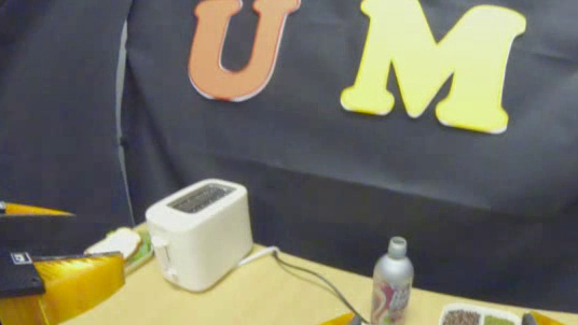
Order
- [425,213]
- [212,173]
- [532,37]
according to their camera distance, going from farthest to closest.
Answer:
[212,173] → [425,213] → [532,37]

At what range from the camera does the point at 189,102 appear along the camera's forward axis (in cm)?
97.7

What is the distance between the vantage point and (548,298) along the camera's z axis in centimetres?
59.3

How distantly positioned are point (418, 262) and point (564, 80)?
578 millimetres

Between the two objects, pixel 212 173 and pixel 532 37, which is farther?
pixel 212 173

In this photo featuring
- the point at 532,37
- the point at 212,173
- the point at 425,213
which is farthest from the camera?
the point at 212,173

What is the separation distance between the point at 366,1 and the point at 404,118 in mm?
326

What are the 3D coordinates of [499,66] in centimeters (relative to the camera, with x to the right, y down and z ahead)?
(41.0, -23.9, 60.0)

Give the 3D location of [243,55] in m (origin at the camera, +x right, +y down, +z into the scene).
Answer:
(-0.140, -0.304, 0.869)

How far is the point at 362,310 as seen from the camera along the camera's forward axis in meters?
0.601

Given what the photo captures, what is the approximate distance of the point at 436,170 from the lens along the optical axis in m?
0.694

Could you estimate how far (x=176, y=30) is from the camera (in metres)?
0.966

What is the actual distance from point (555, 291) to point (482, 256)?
215 mm

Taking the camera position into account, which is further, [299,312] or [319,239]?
[319,239]

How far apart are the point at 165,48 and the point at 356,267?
91.2 cm

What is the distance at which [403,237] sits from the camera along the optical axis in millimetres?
757

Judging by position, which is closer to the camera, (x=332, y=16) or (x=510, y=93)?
(x=510, y=93)

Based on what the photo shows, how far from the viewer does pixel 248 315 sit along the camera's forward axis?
0.599 meters

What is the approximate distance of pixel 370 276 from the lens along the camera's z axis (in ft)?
2.703

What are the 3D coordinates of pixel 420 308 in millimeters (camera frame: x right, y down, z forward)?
(233, 323, 590)

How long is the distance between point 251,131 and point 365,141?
29.9cm

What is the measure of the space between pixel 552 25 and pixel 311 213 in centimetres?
74.9

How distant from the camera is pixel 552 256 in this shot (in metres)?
0.578
